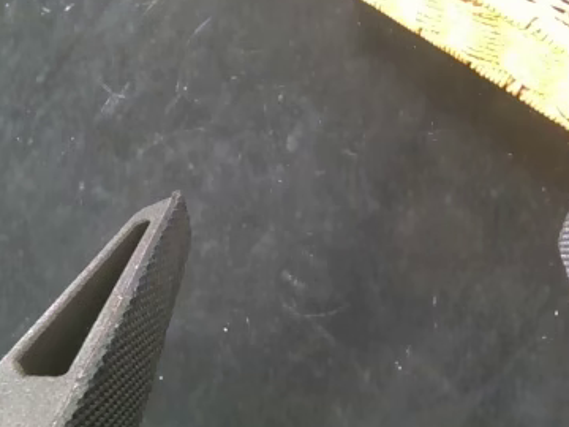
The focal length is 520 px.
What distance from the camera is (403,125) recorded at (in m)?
0.265

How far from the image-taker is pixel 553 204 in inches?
9.08

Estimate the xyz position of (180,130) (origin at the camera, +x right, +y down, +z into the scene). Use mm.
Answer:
(-60, -48, 312)

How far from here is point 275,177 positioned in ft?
0.932

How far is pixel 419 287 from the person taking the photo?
24.5cm

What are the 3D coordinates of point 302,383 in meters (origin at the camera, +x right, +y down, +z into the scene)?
(0.009, 0.085, 0.254)

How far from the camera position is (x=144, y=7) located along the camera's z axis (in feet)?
1.120

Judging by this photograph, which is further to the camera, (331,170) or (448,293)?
(331,170)

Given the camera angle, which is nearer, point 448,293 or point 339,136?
point 448,293

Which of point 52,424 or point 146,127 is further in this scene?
point 146,127

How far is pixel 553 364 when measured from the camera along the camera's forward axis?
0.709ft

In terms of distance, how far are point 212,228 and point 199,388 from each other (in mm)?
86

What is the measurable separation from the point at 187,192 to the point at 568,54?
20.5cm

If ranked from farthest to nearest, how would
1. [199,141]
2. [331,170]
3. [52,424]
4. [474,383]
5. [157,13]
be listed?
[157,13]
[199,141]
[331,170]
[474,383]
[52,424]

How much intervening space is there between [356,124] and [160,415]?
0.188 m

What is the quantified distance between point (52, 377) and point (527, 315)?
20.5cm

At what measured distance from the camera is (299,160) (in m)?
0.281

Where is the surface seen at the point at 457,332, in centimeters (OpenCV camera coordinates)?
(8.2, 5.6, 23.4)

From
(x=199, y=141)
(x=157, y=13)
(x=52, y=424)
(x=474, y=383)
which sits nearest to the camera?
(x=52, y=424)

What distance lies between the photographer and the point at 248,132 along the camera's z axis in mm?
296

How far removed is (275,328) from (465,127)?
0.141 m

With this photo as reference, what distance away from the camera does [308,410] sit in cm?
25.0

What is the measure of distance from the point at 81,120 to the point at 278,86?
13.2 centimetres
